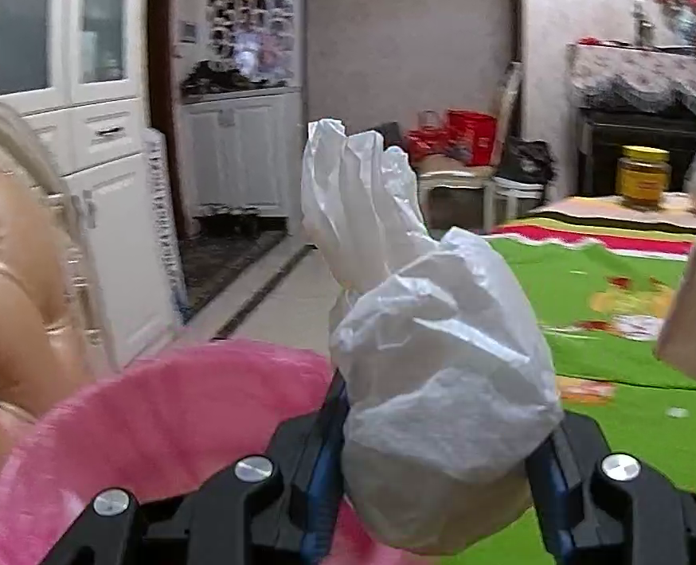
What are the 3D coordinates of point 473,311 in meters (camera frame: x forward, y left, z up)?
(0.092, -0.024, -0.006)

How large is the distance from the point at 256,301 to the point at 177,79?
1.81 metres

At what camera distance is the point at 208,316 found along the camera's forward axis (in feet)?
7.40

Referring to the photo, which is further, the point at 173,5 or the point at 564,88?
the point at 173,5

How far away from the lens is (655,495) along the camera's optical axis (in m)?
0.06

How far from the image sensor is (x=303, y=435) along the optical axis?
0.09 metres

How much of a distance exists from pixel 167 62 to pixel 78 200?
6.354ft

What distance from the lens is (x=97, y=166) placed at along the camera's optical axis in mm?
1511

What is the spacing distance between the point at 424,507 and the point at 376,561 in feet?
0.36

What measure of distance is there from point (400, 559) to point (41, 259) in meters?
0.46

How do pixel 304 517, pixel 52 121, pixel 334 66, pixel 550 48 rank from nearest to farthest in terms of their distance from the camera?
pixel 304 517 < pixel 52 121 < pixel 550 48 < pixel 334 66

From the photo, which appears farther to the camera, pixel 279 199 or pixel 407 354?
pixel 279 199

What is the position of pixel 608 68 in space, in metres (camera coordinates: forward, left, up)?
(2.060, -1.289, 1.097)

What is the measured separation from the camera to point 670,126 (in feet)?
6.49

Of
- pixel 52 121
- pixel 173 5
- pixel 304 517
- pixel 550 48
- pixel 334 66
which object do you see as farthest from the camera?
pixel 334 66

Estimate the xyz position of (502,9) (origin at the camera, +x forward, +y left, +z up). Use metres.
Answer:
(3.326, -1.157, 2.176)

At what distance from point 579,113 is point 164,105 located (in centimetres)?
261.2

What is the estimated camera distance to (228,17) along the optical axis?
3.14m

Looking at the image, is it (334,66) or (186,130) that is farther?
(334,66)

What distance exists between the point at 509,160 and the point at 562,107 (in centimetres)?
47.4

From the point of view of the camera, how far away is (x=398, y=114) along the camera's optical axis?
12.978 ft

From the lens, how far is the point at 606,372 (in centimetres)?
33.7

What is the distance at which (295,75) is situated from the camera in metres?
3.18
